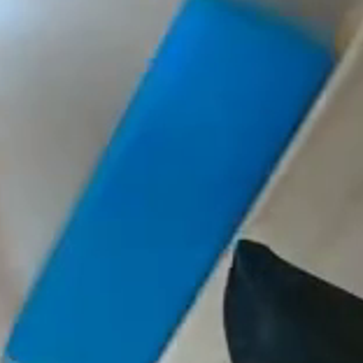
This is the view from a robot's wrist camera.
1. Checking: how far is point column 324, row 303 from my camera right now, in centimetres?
8.9 centimetres
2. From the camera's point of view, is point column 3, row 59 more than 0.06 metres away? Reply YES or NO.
YES
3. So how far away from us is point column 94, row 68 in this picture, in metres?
0.140 metres
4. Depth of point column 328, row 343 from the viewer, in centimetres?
8.0 centimetres
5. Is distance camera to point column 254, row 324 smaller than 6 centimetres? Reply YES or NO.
NO
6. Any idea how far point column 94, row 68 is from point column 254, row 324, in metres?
0.062 metres
